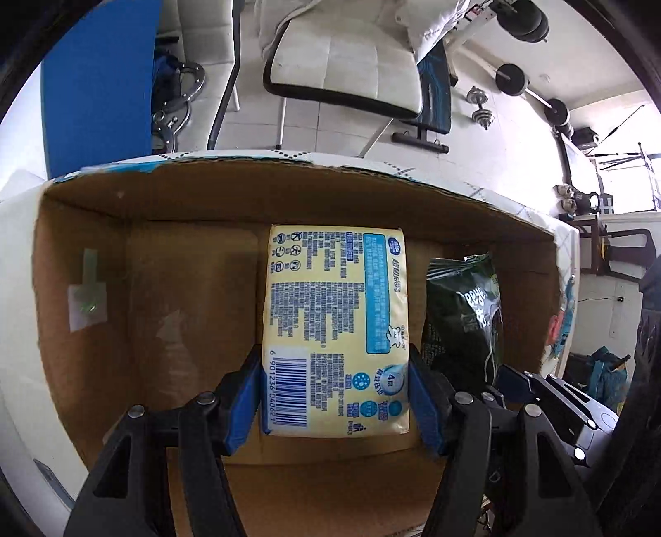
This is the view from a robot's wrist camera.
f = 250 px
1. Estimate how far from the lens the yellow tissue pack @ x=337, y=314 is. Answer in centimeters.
approximately 10.0 cm
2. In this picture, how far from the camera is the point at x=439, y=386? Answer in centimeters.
approximately 8.2 cm
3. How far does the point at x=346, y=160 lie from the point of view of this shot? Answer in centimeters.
approximately 9.4 cm
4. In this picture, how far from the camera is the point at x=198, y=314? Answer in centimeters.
approximately 18.1 cm
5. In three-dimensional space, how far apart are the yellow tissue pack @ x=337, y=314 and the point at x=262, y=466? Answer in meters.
approximately 0.221 m
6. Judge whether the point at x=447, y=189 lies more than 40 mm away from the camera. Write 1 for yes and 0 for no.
1
